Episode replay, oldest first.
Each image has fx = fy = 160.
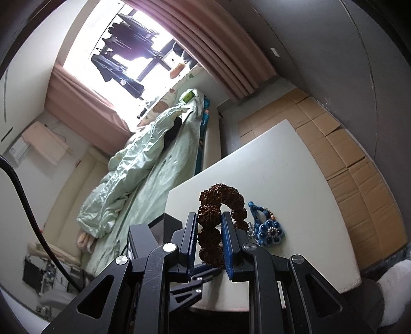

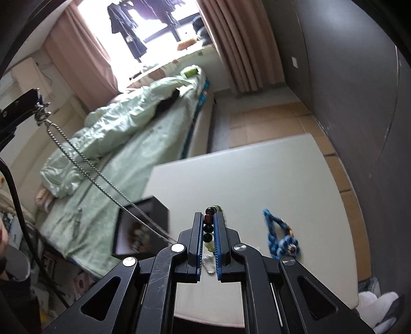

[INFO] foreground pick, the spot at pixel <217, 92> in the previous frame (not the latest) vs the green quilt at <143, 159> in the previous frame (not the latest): green quilt at <143, 159> in the previous frame (not the latest)
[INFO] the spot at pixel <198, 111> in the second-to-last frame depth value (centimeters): 114.5
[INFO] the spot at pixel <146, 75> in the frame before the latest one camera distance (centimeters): 221.2
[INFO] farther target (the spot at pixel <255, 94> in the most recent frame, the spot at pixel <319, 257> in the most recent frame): spot at pixel <255, 94> in the most recent frame
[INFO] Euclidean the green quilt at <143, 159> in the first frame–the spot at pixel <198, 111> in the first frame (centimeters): 56.5
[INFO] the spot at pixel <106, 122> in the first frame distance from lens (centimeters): 173.1
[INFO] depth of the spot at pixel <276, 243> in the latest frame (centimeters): 20.3
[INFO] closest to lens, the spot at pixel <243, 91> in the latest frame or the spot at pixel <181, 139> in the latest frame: spot at pixel <181, 139> in the latest frame
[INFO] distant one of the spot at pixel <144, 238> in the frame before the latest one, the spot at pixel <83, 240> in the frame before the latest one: spot at pixel <83, 240> in the frame before the latest one
